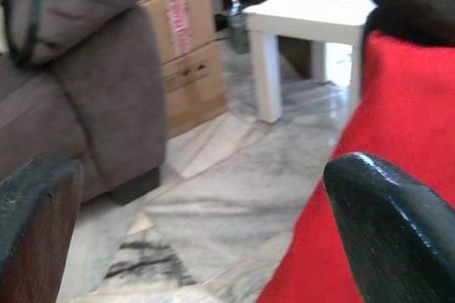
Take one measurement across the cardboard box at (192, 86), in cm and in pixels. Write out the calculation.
Actual span ≈ 22.3 cm
Edges: (189, 53), (197, 125)
Span in pixels = √((197 − 189)² + (125 − 53)²) = 72 px
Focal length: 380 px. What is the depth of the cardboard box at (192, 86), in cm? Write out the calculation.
Depth = focal length × actual span / span in pixels = 380 × 22.3 / 72 = 117.7 cm
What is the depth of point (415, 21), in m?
0.41
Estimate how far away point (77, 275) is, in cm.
83.7
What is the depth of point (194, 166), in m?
1.03
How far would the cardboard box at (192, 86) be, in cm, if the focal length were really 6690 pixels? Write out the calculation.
Depth = focal length × actual span / span in pixels = 6690 × 22.3 / 72 = 2072.0 cm
